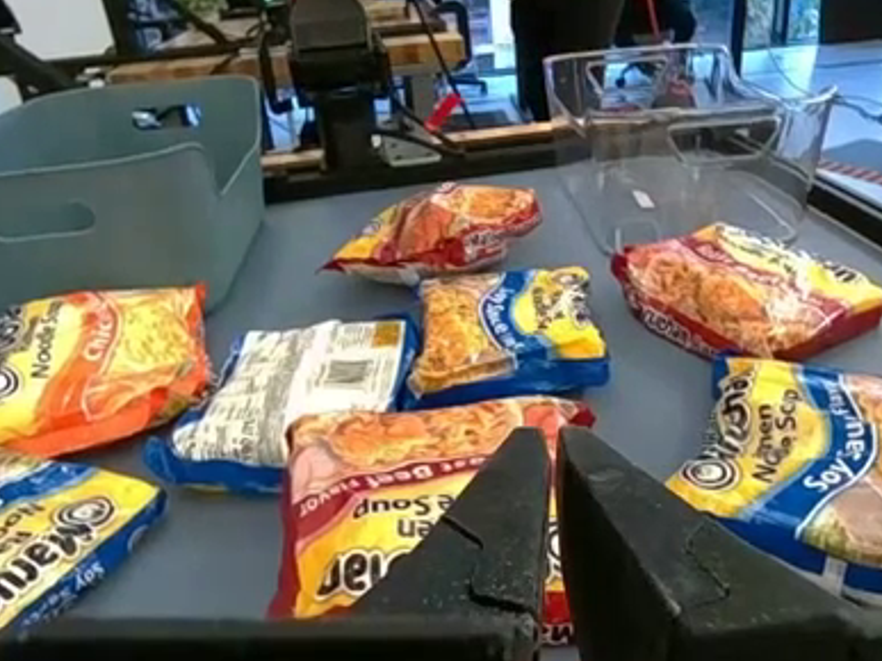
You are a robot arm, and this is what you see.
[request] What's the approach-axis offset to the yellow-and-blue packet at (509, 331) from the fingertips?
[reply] 25.2cm
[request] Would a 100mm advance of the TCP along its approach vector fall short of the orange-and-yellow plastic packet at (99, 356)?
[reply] Yes
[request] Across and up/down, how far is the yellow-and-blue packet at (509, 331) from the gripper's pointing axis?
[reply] Left by 0.3cm, then down by 7.1cm
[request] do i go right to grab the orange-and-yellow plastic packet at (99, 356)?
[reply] No
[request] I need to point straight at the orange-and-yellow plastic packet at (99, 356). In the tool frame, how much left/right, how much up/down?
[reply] Left by 20.8cm, then down by 8.3cm
